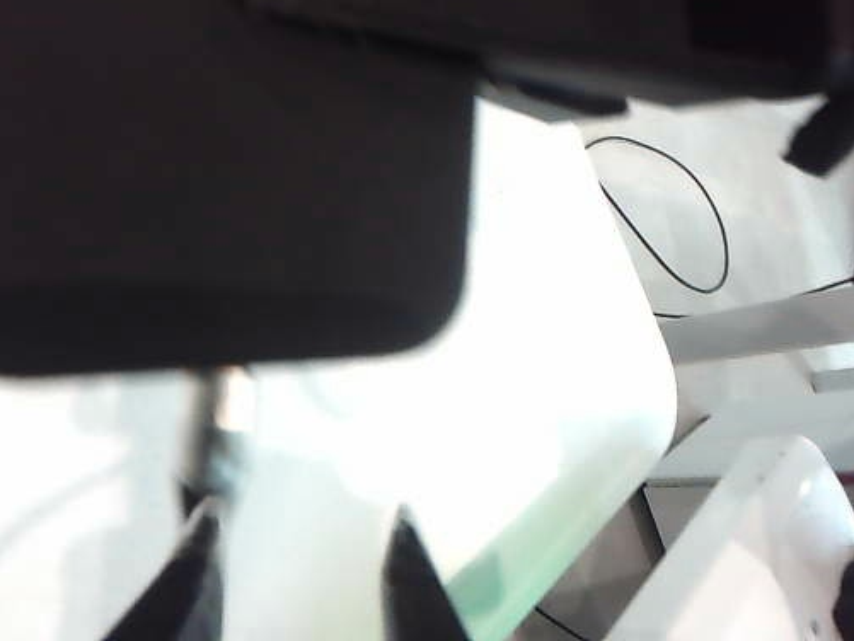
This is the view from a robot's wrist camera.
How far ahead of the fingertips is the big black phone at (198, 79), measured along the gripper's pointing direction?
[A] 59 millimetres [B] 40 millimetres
B
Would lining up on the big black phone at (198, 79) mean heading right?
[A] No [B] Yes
A
